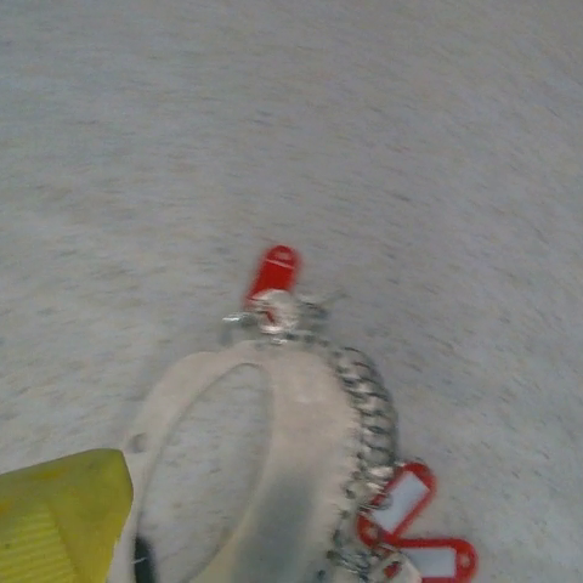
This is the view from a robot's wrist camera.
Pulling the red-tagged key at (409, 491) to centre it in the picture: is the leading edge its right or left side? Left.
Swinging the camera right or left would put the red-tagged key at (409, 491) farther from the centre of view. Which is it? Left.
